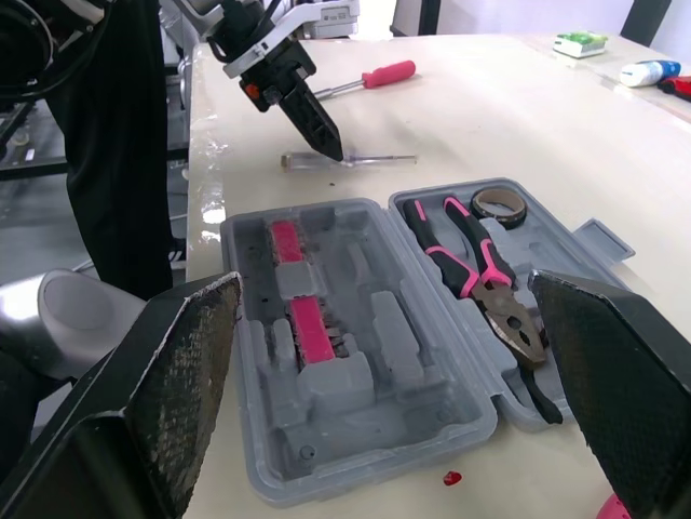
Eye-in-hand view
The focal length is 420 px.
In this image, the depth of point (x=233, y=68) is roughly three hundred twenty-six millimetres.
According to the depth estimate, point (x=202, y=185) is three hundred seventy-three millimetres from the camera.
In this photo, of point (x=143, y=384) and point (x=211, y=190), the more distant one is point (x=211, y=190).
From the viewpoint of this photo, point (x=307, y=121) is three hundred sixty-two millimetres away.
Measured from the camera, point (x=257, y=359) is two hundred twenty-one millimetres away.
